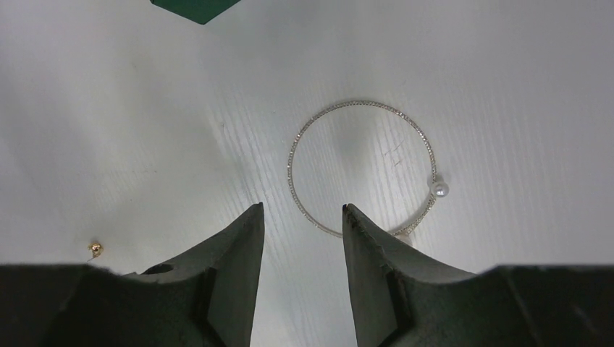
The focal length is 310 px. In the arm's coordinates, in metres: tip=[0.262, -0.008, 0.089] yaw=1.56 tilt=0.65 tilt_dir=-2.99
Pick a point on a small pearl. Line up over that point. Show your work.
Small pearl: at (440, 189)
Where the gripper would land: (317, 170)
Offset right in the image ~ 0.085 m
Offset up in the image ~ -0.009 m
Image right, in the arm's axes = (cos(yaw), sin(yaw)) = (cos(1.56), sin(1.56)) = (0.011, 1.000)
Image up, in the arm's axes = (-sin(yaw), cos(yaw)) = (-1.000, 0.011)
Move = offset right * image right + offset up * image up = 0.085 * (0.011, 1.000) + (-0.009) * (-1.000, 0.011) = (0.010, 0.085) m
Goal = tip + move = (0.262, -0.008) + (0.010, 0.085) = (0.272, 0.077) m
Length of the move = sqrt(0.010**2 + 0.085**2) = 0.086 m
Already lined up (within 0.02 m)? 0.086 >= 0.02, so no
